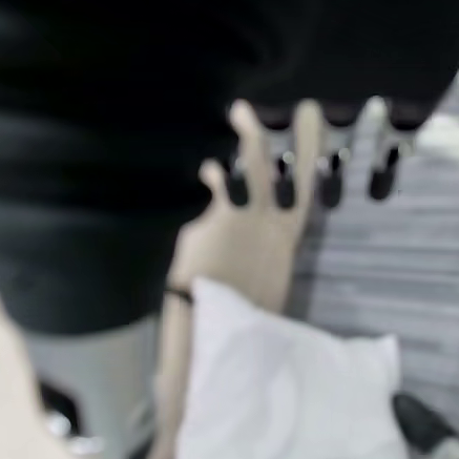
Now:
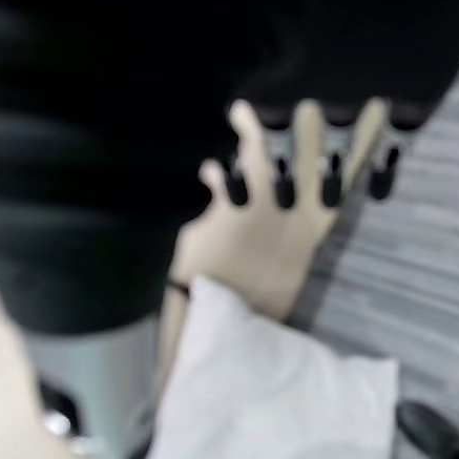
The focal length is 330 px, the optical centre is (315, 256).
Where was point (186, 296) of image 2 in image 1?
[187, 300]
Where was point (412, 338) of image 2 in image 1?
[401, 312]
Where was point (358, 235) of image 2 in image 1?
[331, 234]
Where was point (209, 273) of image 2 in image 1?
[208, 274]
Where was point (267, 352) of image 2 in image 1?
[276, 340]
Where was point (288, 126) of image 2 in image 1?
on the gripper
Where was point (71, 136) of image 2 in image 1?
on the gripper
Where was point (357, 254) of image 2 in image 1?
[334, 250]
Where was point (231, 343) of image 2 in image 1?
[242, 335]
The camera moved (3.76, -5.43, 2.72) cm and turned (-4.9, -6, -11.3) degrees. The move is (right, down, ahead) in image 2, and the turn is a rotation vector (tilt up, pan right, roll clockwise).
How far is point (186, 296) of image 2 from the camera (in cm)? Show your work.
In image 1: (187, 300)
Lens distortion: small
Without the rotation = (187, 300) rotated by (4.9, 6, 11.3) degrees = (223, 249)
Shift in y = 249 − 296 = -47 px
Pixels from centre = 249 − 256 = -7 px
Depth = (focal length × move down − pixels from centre × move ahead) ÷ shift = (330 × (-5.43) − (-7) × 2.72) ÷ (-47) = (-1791.9 − (-19.04)) ÷ (-47) = -1772.86 ÷ (-47) = 37.7 cm
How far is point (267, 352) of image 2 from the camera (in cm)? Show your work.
In image 1: (276, 340)
Lens distortion: small
Without the rotation = (276, 340) rotated by (4.9, 6, 11.3) degrees = (298, 304)
Shift in y = 304 − 352 = -48 px
Pixels from centre = 304 − 256 = 48 px
Depth = (focal length × move down − pixels from centre × move ahead) ÷ shift = (330 × (-5.43) − 48 × 2.72) ÷ (-48) = (-1791.9 − 130.56) ÷ (-48) = -1922.46 ÷ (-48) = 40.1 cm
